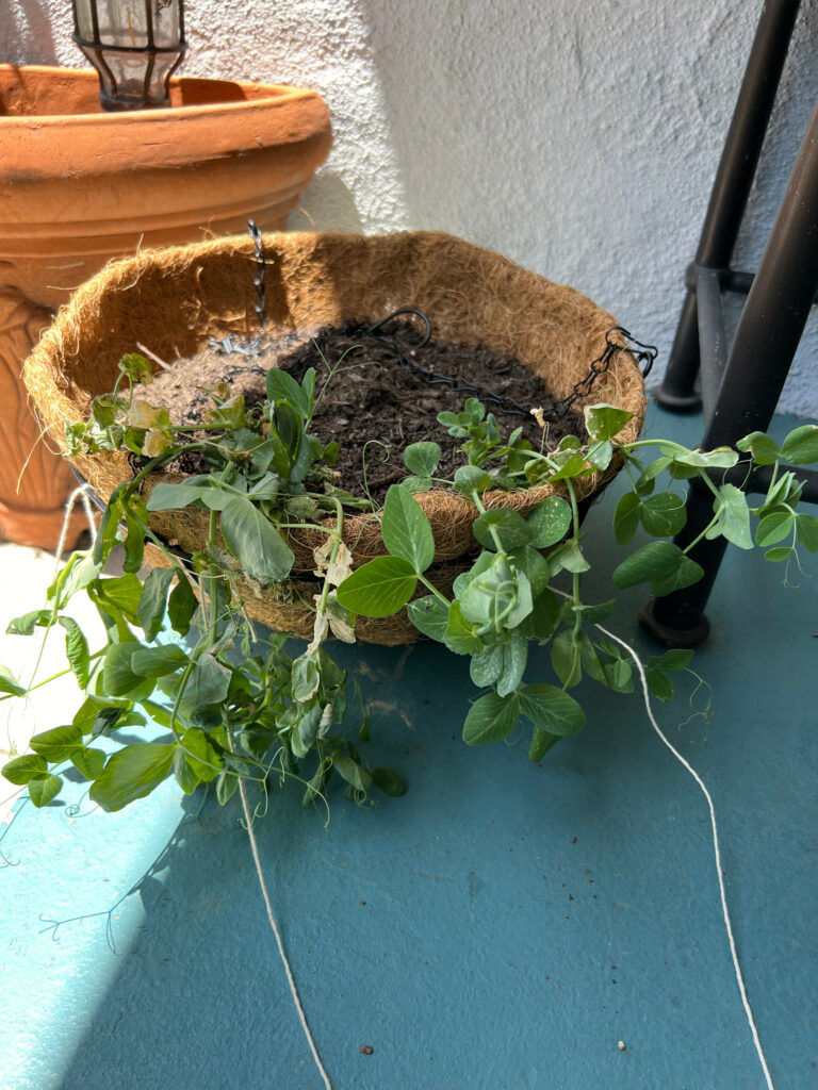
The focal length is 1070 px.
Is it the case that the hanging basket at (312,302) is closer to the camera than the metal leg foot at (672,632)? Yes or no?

No

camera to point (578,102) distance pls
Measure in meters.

0.770 meters

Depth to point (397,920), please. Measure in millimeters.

509 millimeters

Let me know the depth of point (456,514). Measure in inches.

18.6 inches

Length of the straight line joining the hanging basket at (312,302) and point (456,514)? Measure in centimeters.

31.7 centimeters

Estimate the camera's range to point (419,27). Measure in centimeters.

75.9 centimeters

